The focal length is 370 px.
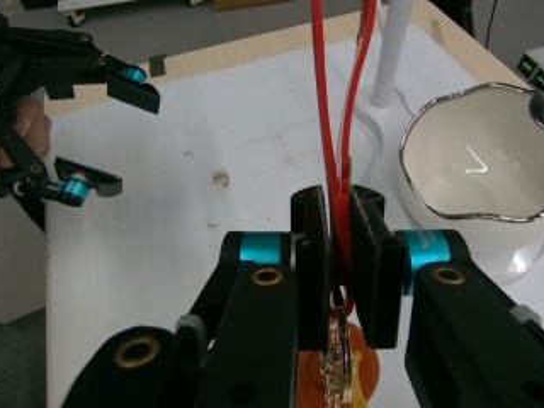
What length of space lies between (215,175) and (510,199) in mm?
274

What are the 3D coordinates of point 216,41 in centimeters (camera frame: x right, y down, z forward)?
(-24.1, -71.4, 163.7)

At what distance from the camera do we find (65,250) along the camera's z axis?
0.35 meters

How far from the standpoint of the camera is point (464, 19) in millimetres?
1181

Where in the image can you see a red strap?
(345,128)

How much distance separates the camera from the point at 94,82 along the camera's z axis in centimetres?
29.0

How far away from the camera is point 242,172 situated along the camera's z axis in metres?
0.39

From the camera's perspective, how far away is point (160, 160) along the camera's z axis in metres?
0.40

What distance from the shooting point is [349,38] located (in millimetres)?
529

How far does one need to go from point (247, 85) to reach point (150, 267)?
255 mm

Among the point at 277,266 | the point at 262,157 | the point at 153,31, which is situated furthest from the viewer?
the point at 153,31

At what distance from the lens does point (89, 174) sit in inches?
9.62

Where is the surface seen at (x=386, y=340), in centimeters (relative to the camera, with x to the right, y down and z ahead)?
(2.6, 3.1, 8.3)

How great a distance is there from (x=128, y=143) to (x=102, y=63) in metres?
0.15

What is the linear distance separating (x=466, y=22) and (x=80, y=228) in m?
1.33

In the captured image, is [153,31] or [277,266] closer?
[277,266]

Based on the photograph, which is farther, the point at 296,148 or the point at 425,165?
the point at 296,148

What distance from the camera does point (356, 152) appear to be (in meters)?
0.39
